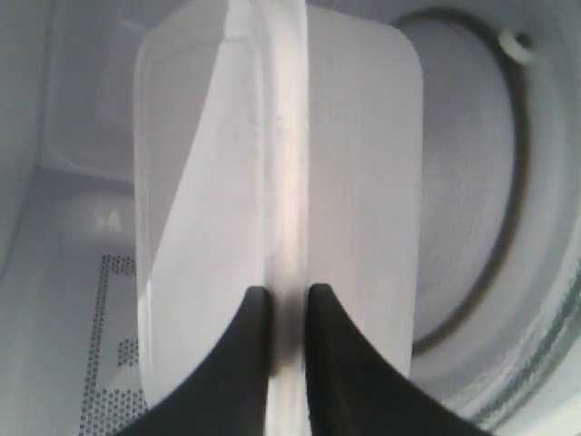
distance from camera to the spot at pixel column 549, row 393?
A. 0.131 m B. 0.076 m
A
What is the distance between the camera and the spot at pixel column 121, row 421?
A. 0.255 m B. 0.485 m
A
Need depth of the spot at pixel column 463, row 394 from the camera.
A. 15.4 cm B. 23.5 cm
A
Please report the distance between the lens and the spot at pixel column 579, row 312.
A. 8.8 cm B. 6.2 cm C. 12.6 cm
C
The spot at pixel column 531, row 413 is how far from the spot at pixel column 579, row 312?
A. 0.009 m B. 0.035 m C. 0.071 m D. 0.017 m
B
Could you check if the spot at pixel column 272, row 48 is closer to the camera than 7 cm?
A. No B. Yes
A
